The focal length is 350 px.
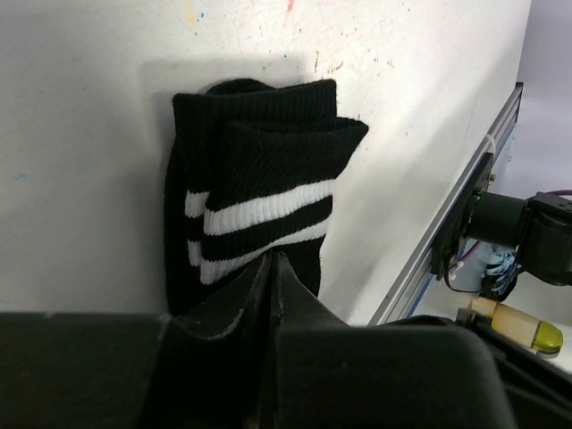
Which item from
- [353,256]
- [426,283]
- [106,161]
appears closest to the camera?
[106,161]

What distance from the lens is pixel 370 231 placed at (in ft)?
0.819

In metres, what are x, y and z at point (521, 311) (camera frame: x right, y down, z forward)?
(0.516, 0.206, 0.754)

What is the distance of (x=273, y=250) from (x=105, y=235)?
0.061 meters

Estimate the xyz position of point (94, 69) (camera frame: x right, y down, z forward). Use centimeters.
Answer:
(-4.8, -3.7, 8.8)

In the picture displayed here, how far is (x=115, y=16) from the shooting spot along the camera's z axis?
0.088 meters

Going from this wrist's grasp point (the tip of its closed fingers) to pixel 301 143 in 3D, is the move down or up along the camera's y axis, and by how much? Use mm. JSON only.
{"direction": "up", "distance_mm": 43}

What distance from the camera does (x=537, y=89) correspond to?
0.567m

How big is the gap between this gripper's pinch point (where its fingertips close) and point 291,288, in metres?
0.049

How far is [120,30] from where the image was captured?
0.295 feet

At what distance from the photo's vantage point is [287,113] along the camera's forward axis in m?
0.122

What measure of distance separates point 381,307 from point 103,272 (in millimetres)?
261

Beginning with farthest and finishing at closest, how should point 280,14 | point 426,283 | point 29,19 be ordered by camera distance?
point 426,283, point 280,14, point 29,19

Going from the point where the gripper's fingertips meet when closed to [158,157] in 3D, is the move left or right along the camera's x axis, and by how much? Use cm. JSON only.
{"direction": "left", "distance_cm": 3.3}

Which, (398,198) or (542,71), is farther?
(542,71)

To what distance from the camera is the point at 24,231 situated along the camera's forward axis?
0.281ft

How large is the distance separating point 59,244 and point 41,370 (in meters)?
0.073

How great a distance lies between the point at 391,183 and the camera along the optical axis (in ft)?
0.838

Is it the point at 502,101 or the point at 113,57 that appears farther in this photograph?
the point at 502,101

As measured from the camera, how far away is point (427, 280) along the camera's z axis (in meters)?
0.408

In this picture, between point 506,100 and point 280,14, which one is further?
point 506,100

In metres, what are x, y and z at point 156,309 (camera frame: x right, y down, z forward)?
(-0.045, 0.033, 0.123)

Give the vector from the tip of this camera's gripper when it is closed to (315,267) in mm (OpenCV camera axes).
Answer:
(20, 6, 17)

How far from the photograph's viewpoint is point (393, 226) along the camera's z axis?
0.285 metres

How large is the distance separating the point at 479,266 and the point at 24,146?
2.786 feet

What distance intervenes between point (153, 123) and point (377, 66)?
0.143 m

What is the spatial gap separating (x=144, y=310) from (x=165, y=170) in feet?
0.159
